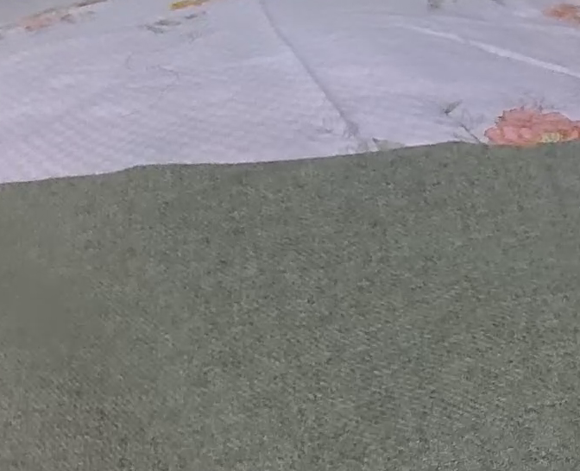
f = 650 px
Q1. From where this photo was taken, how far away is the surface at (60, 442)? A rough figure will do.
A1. 153 millimeters

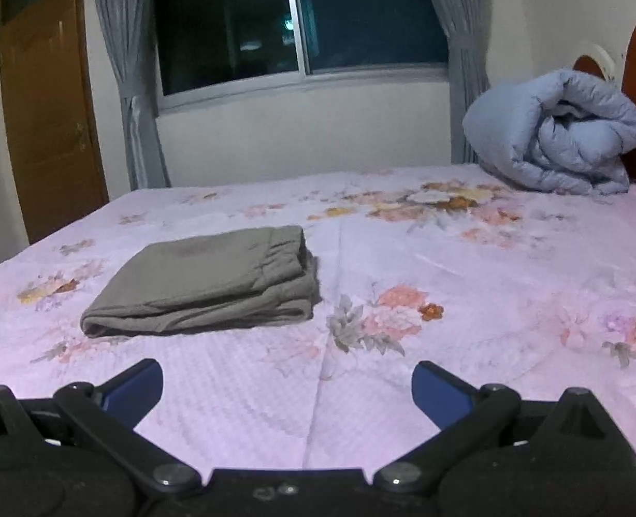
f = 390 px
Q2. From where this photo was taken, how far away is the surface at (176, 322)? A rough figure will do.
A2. 402 millimeters

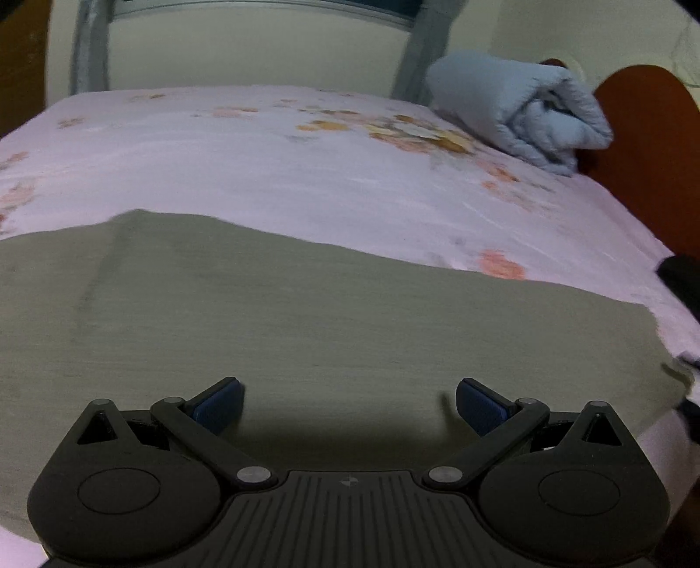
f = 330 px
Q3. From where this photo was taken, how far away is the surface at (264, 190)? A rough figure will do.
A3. 310 millimeters

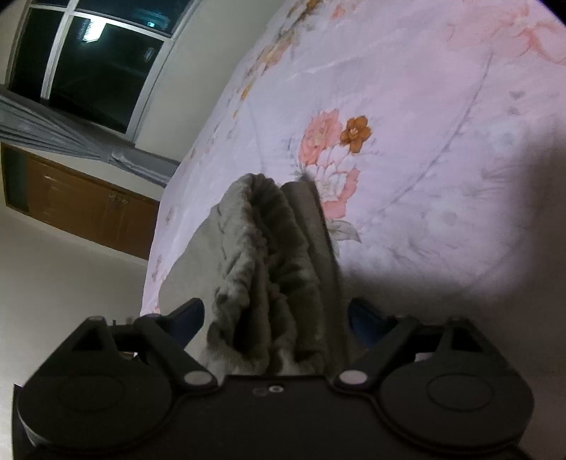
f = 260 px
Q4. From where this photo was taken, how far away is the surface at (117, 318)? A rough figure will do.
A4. 2015 millimeters

